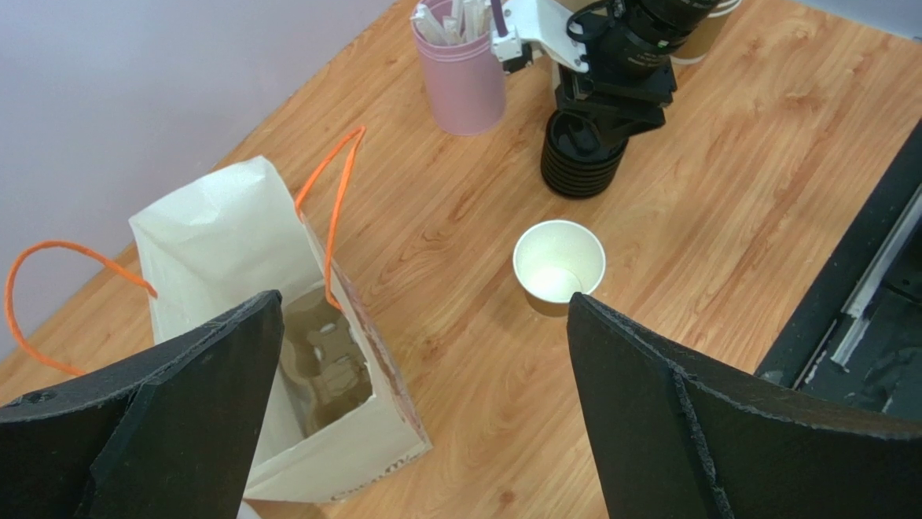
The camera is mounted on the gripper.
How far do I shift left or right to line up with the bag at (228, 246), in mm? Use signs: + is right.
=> -174
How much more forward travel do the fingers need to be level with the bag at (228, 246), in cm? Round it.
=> 20
